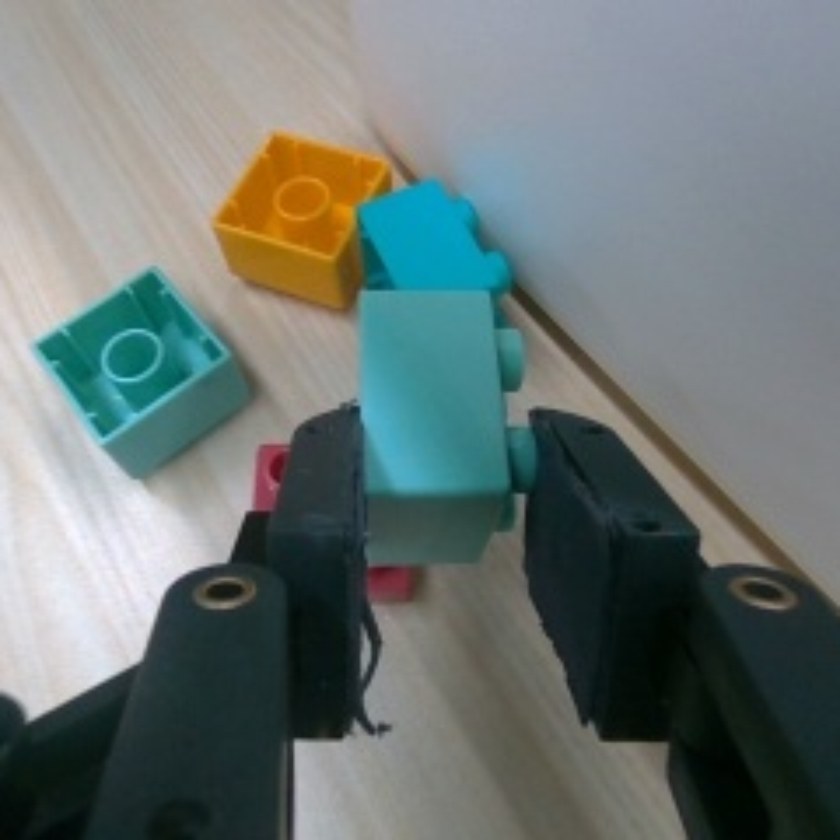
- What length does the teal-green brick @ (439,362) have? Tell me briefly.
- Maybe 3 centimetres.
